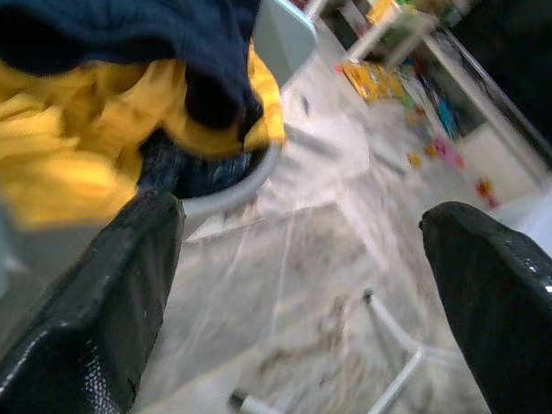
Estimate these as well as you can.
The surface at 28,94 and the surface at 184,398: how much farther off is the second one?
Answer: About 55.1 centimetres
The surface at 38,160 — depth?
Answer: About 22.6 centimetres
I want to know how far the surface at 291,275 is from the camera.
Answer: About 107.7 centimetres
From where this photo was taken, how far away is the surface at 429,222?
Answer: About 9.9 centimetres
